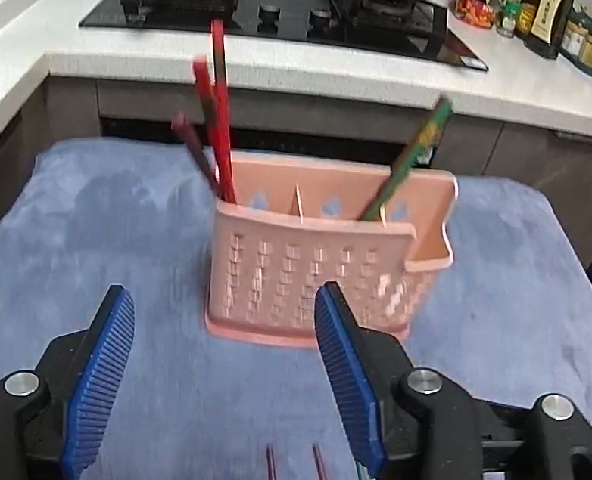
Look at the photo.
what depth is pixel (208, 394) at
349 millimeters
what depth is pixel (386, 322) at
393 millimeters
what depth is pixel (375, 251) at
319 millimeters
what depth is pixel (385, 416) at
79 millimeters
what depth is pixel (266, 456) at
322 millimeters
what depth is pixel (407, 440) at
75 millimeters
